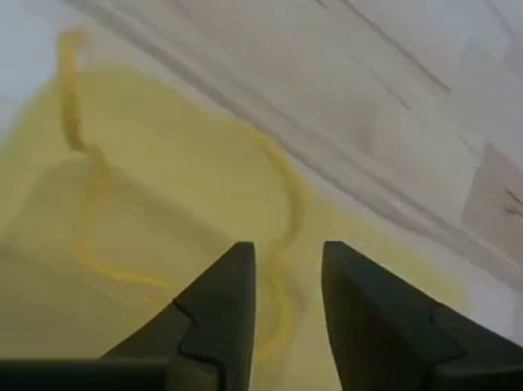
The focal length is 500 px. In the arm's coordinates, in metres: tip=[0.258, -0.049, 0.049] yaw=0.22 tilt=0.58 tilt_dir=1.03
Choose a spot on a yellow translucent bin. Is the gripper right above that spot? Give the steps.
Yellow translucent bin: at (128, 181)
Where the gripper would land: (191, 237)
Offset right in the image ≈ -0.022 m
Offset up in the image ≈ 0.019 m
Image right, in the arm's axes = (cos(yaw), sin(yaw)) = (cos(0.22), sin(0.22)) = (0.976, 0.218)
Image up, in the arm's axes = (-sin(yaw), cos(yaw)) = (-0.218, 0.976)
Move = offset right × image right + offset up × image up = -0.022 × (0.976, 0.218) + 0.019 × (-0.218, 0.976) = (-0.026, 0.014) m
New position = tip + move = (0.258, -0.049) + (-0.026, 0.014) = (0.232, -0.035) m
Length of the move = √((-0.026)² + 0.014²) = 0.030 m
Lined up (within 0.02 m)? 0.030 ≥ 0.02, so no
